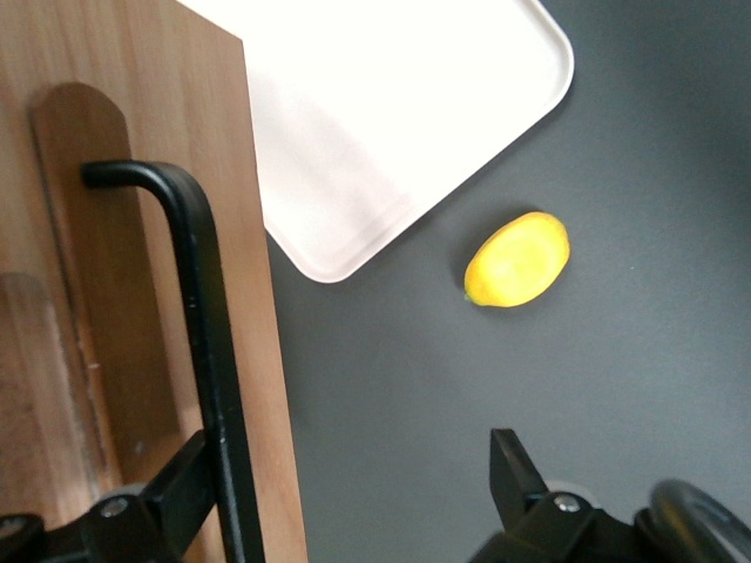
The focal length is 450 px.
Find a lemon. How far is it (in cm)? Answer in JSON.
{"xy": [525, 255], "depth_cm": 31.8}
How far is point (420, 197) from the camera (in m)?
0.364
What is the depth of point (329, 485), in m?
0.450
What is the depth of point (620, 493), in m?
0.380
